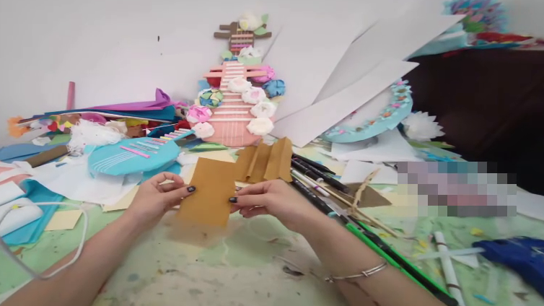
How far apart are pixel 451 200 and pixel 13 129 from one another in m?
1.225

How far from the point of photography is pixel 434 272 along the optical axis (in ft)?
1.169

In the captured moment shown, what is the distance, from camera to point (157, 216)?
297mm

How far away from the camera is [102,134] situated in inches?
19.87

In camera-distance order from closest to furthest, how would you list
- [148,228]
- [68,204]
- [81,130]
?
[148,228] < [68,204] < [81,130]

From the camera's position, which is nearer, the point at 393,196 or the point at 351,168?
the point at 393,196

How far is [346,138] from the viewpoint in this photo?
2.191ft

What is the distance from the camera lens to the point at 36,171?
382mm

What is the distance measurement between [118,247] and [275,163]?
0.381m

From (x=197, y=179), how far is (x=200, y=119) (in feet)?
1.123

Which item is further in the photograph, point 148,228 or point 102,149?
point 102,149

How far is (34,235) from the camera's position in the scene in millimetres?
270

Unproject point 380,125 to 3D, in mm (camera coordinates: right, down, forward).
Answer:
(239, -84, 641)

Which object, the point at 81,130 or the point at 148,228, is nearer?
the point at 148,228

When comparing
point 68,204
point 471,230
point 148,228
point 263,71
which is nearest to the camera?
point 148,228

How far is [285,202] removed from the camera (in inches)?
12.11

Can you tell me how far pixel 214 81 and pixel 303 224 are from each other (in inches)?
24.42

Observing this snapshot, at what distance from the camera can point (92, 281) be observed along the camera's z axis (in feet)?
0.685

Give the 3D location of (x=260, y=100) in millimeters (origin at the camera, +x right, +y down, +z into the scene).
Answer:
(-38, -192, 656)

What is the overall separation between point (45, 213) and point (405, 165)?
710 millimetres

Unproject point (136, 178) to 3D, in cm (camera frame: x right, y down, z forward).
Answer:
(-29.2, 7.4, 43.7)

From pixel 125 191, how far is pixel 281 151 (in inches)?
15.29

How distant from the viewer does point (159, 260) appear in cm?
28.1
